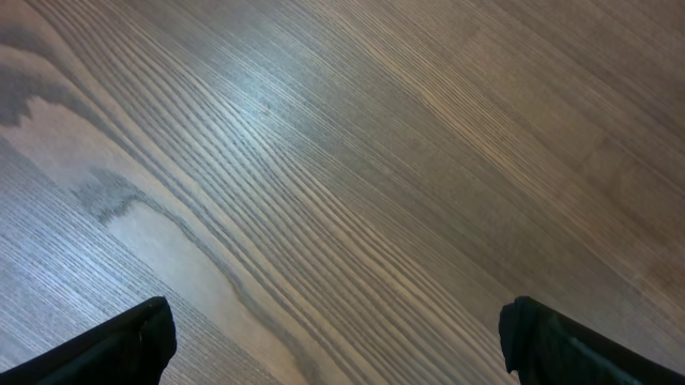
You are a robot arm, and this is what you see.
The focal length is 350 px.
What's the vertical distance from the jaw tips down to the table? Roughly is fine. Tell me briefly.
I'd estimate 0.21 m.
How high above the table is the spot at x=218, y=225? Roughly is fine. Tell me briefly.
Its height is 0.00 m.
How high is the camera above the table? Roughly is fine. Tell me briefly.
The camera is at 0.31 m.
